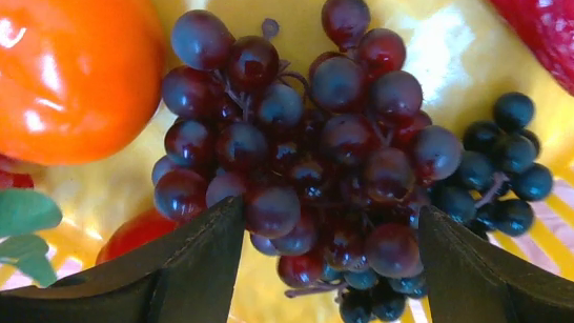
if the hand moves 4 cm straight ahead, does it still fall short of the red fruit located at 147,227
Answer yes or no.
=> No.
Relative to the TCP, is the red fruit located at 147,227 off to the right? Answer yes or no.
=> No.
